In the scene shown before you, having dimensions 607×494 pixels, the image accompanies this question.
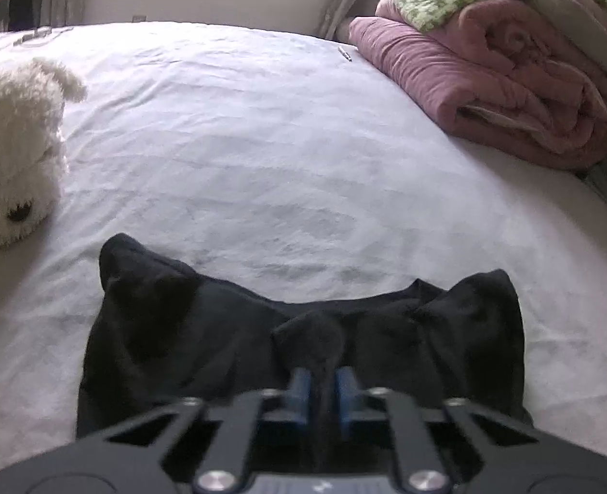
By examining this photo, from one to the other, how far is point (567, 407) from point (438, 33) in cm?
65.0

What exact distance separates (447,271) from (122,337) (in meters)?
0.243

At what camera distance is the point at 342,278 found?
24.5 cm

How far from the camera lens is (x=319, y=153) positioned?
381mm

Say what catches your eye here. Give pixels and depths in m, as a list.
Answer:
- wide bed [277,143]: 0.378 m
- dark garment [210,336]: 0.172 m

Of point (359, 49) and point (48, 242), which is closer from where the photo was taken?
point (48, 242)

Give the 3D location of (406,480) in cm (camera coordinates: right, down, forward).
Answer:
(1.9, 4.2, 5.4)

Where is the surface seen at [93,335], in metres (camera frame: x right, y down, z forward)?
(-0.101, 0.039, 0.148)

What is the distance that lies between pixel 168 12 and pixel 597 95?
204.3 centimetres

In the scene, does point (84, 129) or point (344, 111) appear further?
point (344, 111)

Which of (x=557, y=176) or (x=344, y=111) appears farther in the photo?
(x=557, y=176)

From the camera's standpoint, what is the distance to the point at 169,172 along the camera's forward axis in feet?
0.973

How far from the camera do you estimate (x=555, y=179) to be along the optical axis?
581 millimetres

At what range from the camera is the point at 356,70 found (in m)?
0.761

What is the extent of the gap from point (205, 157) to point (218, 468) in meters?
0.304

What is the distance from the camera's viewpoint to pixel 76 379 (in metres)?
0.148

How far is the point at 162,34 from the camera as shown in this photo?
74.1cm

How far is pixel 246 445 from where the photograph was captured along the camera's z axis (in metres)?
0.068
